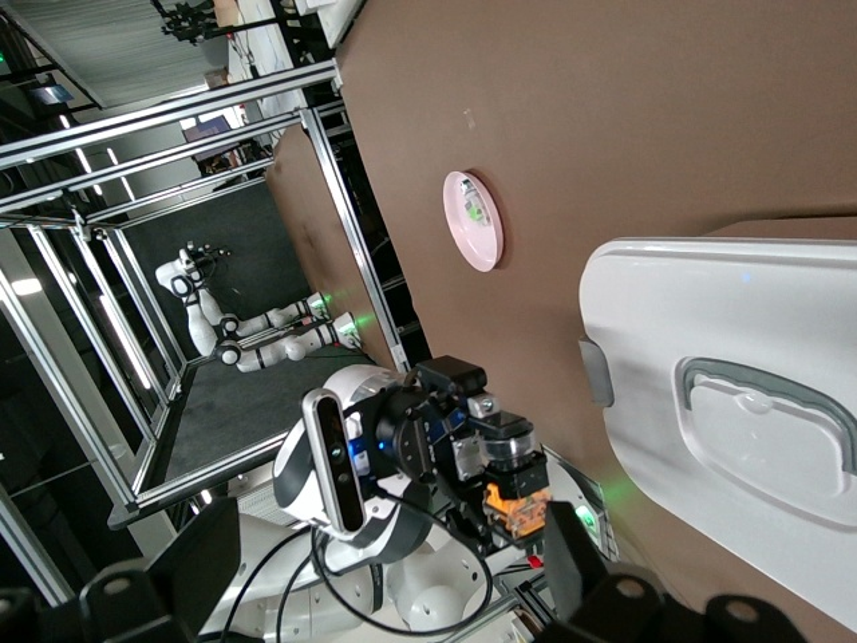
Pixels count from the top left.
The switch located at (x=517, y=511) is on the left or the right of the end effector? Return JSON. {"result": "right"}
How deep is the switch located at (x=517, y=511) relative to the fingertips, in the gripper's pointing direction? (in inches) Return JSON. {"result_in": 6.2}
